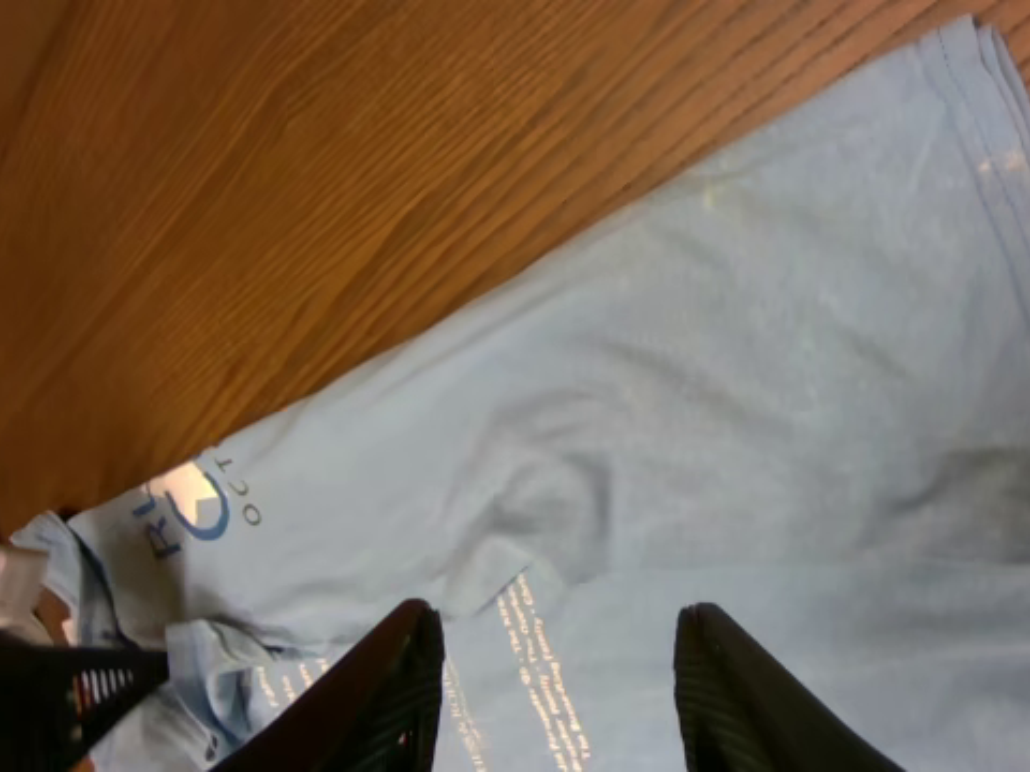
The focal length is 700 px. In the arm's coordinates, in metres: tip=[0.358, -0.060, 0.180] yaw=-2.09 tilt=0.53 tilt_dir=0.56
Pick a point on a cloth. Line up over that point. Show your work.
Cloth: at (780, 414)
Going straight down, the gripper lands at: (791, 396)
Offset right in the picture ~ -0.004 m
Offset up in the picture ~ -0.008 m
Picture right, in the arm's axes = (cos(yaw), sin(yaw)) = (cos(-2.09), sin(-2.09)) = (-0.496, -0.868)
Picture up, in the arm's axes = (-sin(yaw), cos(yaw)) = (0.868, -0.496)
Move = offset right * picture right + offset up * picture up = -0.004 * (-0.496, -0.868) + (-0.008) * (0.868, -0.496) = (-0.005, 0.007) m
Target = tip + move = (0.358, -0.060) + (-0.005, 0.007) = (0.353, -0.053) m
Distance to move = sqrt((-0.005)**2 + 0.007**2) = 0.009 m
Lined up before moving (within 0.02 m)? 0.009 < 0.02, so yes
